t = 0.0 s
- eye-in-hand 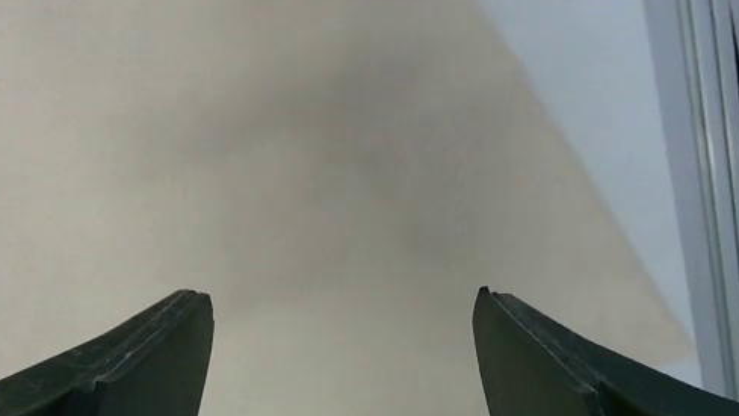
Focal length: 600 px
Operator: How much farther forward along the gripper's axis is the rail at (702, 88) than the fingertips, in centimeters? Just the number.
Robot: 16.8
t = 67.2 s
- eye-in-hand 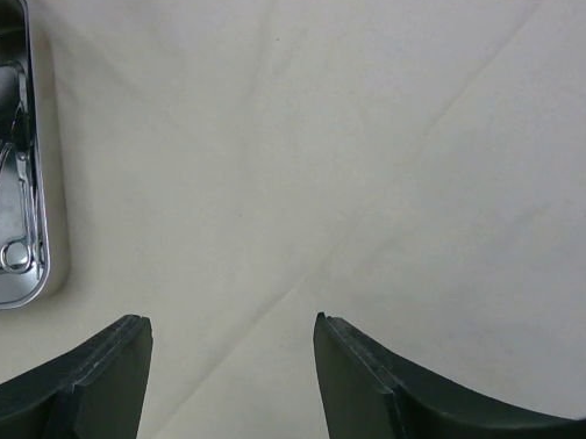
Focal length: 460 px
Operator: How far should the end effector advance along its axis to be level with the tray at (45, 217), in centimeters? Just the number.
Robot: 14.4
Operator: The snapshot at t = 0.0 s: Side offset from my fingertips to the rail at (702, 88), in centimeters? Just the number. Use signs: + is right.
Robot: 18.9
